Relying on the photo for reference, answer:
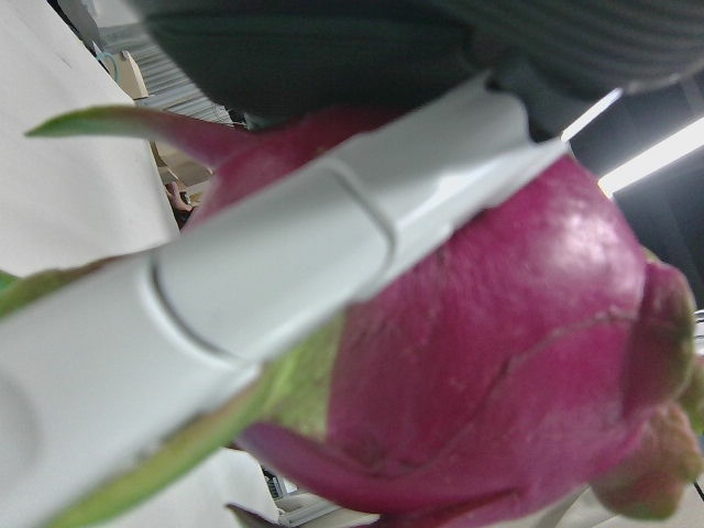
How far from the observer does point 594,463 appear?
0.094 metres

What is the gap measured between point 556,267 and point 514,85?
0.029 m

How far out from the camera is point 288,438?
8.5 centimetres

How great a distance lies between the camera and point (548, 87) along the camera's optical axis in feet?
0.241

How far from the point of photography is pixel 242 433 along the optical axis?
0.087 metres

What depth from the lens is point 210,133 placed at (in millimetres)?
102

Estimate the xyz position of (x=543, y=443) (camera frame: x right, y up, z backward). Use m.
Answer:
(0.031, -0.030, -0.084)

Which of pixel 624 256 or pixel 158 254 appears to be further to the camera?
pixel 624 256

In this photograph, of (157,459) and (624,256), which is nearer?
(157,459)

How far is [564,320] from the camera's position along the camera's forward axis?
0.261 feet

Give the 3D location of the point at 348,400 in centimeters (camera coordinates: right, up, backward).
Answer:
(-0.1, -2.2, -8.1)

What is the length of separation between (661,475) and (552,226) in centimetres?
6.1

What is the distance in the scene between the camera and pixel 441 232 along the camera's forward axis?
0.071 m

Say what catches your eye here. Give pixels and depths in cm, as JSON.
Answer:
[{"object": "pink dragon fruit", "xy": [483, 364], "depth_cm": 7.8}]

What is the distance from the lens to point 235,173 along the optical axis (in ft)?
0.295

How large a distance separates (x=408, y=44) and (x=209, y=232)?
0.041 metres

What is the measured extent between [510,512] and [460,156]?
6.4cm
